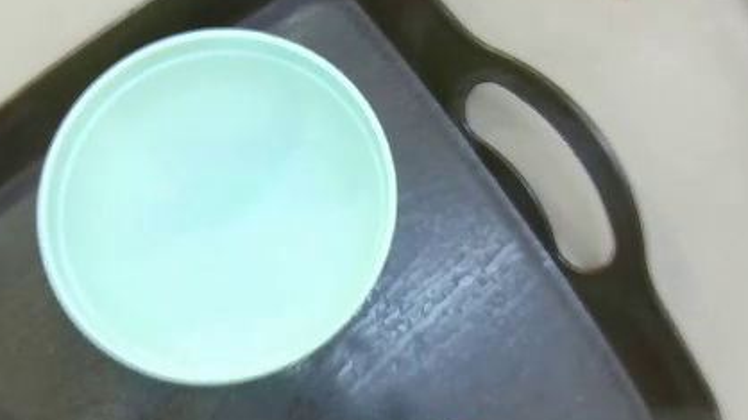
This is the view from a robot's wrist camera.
the mint green bowl aperture needed: 11 cm
distance camera to the mint green bowl: 21 cm
